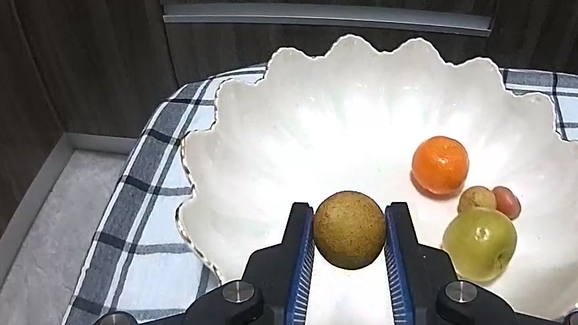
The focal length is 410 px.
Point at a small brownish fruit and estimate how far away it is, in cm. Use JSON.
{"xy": [347, 224], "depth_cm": 10.5}
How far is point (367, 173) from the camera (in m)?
0.323
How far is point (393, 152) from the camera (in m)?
0.341
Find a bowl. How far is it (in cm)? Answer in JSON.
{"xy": [344, 118], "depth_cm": 35.4}
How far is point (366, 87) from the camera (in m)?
0.360
